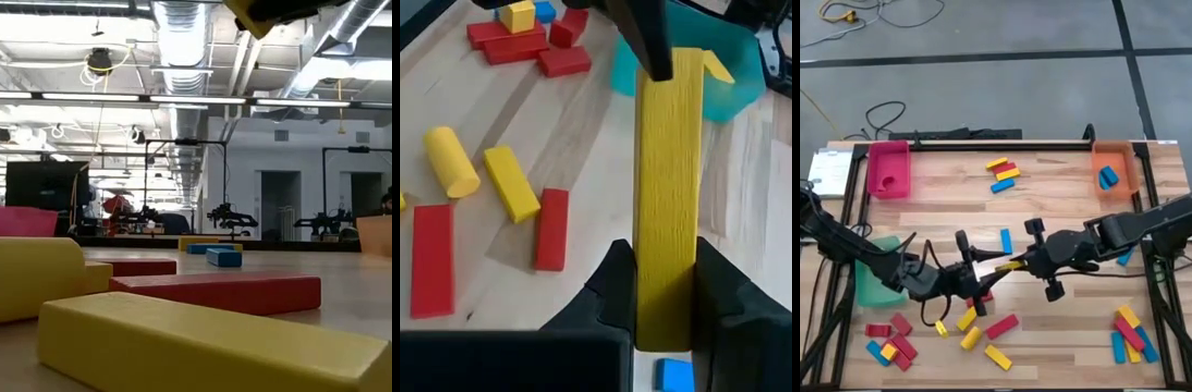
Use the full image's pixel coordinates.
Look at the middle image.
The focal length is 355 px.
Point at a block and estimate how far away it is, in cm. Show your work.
Pixel: (668, 196)
Edges: (635, 197), (699, 201)
Size in the image = √((699 - 635)² + (201 - 197)²) = 64 px
True size ≈ 1.5 cm
Depth = focal length · true size / size in the image = 355 · 1.5 / 64 = 8.3 cm
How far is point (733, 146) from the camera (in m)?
0.454
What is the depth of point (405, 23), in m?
0.396
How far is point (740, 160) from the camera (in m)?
0.444
